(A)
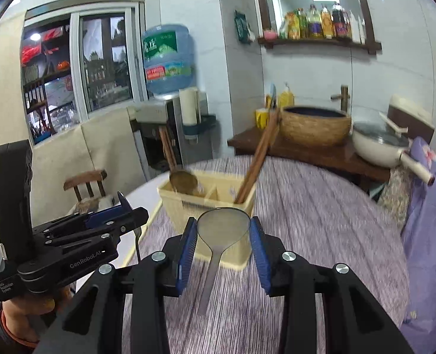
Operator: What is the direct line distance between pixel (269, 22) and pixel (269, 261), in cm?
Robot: 130.3 centimeters
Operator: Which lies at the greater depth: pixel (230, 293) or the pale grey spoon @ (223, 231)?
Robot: Pixel (230, 293)
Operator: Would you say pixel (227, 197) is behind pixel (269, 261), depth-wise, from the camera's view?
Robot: Yes
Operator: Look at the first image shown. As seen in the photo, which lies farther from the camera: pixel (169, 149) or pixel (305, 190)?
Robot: Pixel (305, 190)
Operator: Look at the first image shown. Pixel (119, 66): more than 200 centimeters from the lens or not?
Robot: No
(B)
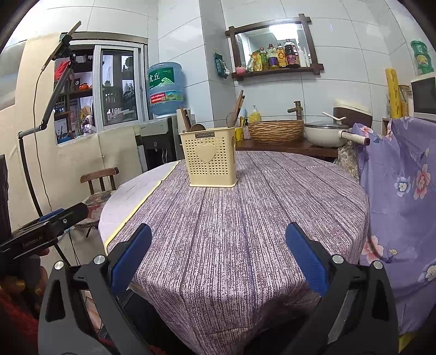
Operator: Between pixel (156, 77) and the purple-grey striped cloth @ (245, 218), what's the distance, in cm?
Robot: 109.0 centimeters
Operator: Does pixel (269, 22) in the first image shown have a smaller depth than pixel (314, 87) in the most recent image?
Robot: Yes
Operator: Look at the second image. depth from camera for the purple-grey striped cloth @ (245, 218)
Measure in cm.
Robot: 30.0 centimeters
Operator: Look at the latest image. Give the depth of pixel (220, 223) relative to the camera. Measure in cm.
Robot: 29.2 centimeters
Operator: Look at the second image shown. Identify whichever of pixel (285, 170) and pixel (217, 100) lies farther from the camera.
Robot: Pixel (217, 100)
